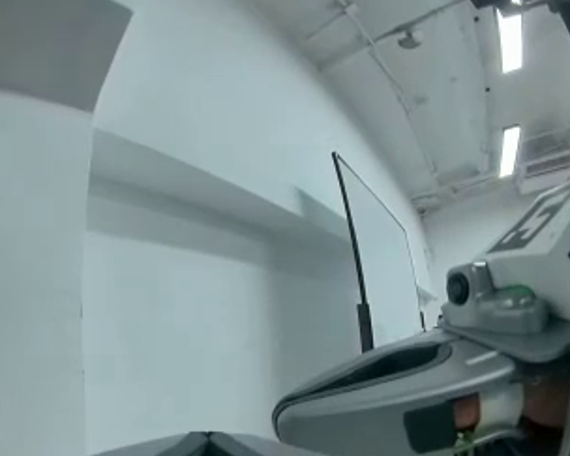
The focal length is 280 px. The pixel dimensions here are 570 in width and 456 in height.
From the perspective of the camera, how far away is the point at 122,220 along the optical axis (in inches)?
24.48

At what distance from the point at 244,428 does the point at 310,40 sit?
8.109 ft

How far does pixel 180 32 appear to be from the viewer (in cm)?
87.2

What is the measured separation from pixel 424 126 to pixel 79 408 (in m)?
4.119

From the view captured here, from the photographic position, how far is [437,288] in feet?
14.774

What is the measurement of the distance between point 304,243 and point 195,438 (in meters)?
1.241

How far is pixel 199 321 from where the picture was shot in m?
0.710

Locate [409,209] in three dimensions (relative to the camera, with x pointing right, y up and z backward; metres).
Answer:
(1.785, 0.303, -4.196)

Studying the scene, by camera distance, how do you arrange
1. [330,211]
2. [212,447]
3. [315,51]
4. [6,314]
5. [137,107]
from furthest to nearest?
[315,51], [330,211], [137,107], [6,314], [212,447]

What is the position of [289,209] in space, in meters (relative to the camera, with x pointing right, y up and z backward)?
(0.016, 0.064, -0.995)

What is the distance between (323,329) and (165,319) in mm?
824

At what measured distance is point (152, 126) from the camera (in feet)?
1.966

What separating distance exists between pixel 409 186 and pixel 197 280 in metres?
4.303

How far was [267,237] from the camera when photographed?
1.107 meters

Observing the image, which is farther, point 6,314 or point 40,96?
point 40,96

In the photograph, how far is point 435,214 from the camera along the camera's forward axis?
5.000 meters

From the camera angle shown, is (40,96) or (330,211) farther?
(330,211)

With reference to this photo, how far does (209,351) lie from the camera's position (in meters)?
0.701

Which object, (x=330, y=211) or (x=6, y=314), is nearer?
(x=6, y=314)

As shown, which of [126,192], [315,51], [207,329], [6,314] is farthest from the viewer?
[315,51]

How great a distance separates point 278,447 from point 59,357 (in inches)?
13.82

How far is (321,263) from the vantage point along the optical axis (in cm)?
142.6

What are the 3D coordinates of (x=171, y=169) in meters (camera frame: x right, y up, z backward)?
(-0.267, 0.150, -0.658)
